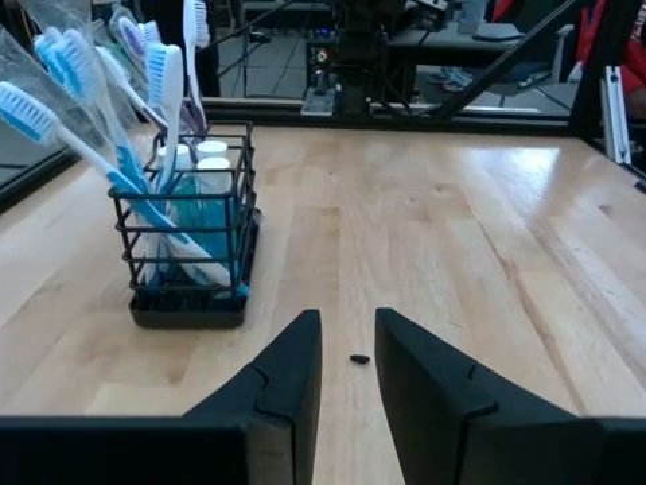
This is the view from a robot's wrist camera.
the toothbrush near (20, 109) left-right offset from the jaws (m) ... left by 0.155
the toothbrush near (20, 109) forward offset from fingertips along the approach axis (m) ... 0.134
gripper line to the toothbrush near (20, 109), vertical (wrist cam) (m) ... up by 0.046
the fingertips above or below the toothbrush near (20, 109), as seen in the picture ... below
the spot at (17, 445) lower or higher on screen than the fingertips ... lower
